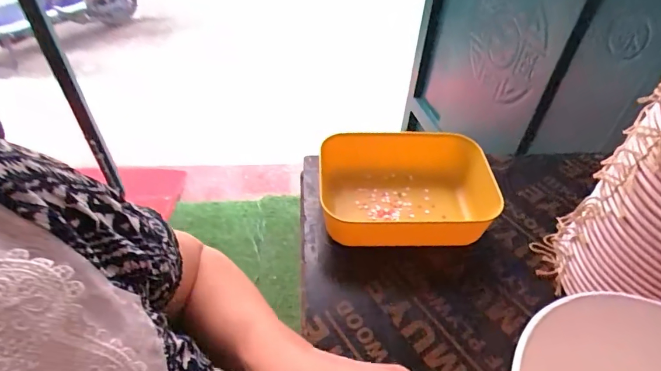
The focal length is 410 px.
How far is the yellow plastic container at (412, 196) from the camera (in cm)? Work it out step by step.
Edge pixels: (318, 193), (502, 193)
True span: about 21.5 cm
Span in the image = 502 - 318 = 184 px
Distance from the camera = focal length * true span / span in the image = 410 * 21.5 / 184 = 47.9 cm
